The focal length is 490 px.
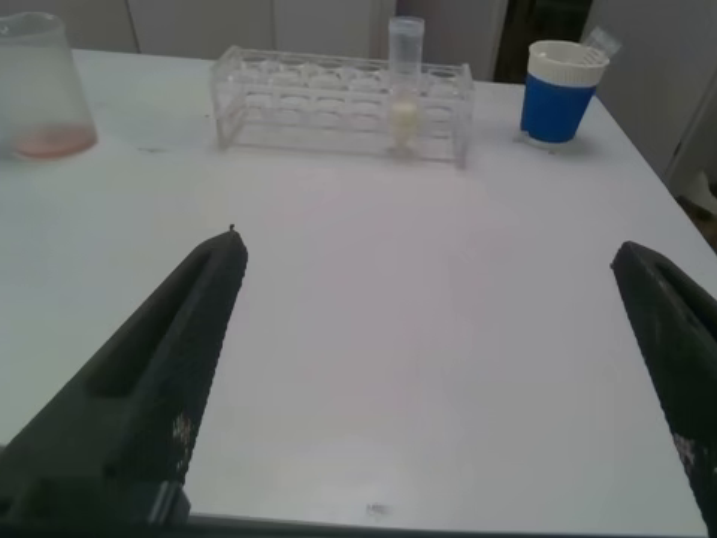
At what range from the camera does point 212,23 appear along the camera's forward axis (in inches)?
52.60

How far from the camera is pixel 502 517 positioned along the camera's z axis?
218 millimetres

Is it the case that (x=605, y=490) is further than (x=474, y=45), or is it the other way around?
(x=474, y=45)

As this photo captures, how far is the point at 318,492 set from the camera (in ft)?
0.75

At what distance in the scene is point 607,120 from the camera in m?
0.56

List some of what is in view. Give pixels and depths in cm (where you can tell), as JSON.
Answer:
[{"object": "clear rack", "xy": [341, 100]}, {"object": "blue cup", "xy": [562, 94], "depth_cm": 45.9}, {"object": "table", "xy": [410, 374], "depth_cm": 28.0}, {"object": "beaker", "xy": [27, 84]}]

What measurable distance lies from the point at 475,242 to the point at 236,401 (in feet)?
0.70

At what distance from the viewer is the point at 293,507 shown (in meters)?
0.22

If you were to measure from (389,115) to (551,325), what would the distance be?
0.823ft

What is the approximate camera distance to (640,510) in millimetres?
220

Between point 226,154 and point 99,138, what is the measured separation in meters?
0.13

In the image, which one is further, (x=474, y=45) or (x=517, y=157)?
(x=474, y=45)

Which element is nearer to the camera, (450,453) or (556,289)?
(450,453)

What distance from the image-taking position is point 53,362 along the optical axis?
0.28 m

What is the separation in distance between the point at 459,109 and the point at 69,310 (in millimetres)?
361

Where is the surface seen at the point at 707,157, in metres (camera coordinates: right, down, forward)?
(1.186, -0.379, 1.565)

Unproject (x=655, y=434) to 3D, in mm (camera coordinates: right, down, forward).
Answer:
(161, 90, 251)

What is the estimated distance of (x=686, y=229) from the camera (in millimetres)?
397
